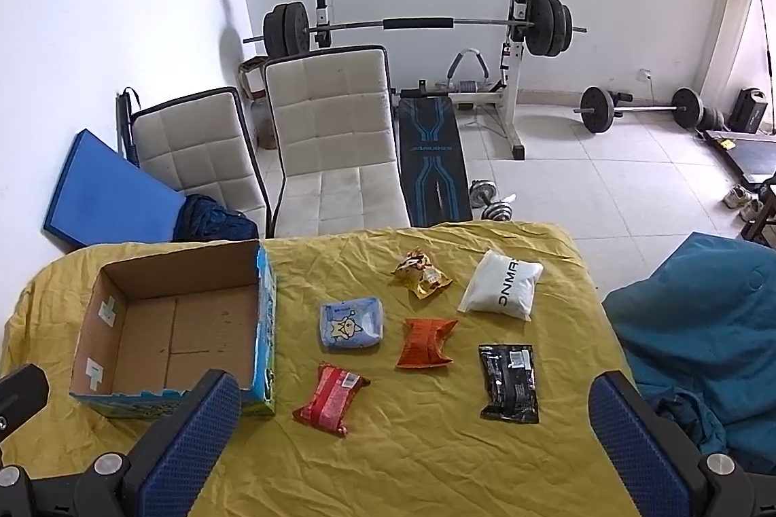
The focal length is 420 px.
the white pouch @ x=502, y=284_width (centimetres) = 10
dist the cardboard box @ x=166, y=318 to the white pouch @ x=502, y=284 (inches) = 23
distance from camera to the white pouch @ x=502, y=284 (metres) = 0.64
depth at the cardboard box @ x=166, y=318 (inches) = 25
